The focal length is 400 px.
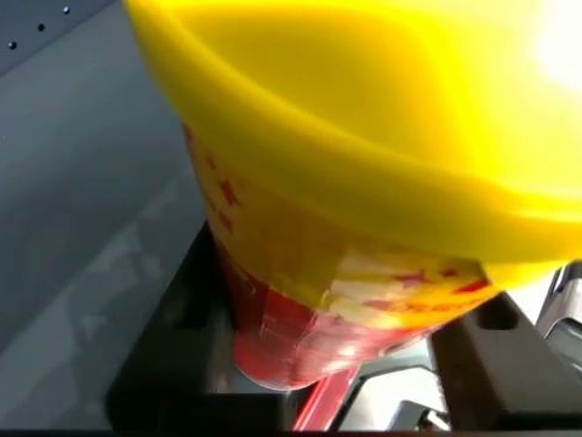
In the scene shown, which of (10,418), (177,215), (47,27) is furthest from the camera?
(47,27)

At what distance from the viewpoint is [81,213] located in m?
0.25

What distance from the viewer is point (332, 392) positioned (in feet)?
0.73

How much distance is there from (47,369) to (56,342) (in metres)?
0.01

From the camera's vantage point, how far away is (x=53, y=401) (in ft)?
0.65

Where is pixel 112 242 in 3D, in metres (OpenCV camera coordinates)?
(-0.108, 0.015, 0.241)

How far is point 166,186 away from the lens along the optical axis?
10.30 inches

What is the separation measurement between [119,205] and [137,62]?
12.6 cm

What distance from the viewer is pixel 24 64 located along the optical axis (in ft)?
0.97

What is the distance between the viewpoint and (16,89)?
0.939ft

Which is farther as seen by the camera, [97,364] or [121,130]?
[121,130]

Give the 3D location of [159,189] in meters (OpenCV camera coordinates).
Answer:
(-0.086, -0.018, 0.260)

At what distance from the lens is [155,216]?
9.89 inches

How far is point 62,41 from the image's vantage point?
1.026ft

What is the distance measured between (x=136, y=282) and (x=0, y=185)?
0.11 metres

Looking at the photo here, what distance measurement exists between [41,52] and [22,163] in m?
0.10

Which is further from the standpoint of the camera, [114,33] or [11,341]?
[114,33]

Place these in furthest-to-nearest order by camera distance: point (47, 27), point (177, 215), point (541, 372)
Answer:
point (47, 27)
point (177, 215)
point (541, 372)

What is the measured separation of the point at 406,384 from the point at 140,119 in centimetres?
86.7

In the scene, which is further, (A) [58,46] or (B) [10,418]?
(A) [58,46]

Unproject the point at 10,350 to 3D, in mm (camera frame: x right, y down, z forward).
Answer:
(-147, 69, 208)

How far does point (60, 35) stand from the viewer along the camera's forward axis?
12.37 inches

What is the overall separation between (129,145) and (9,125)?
82 millimetres
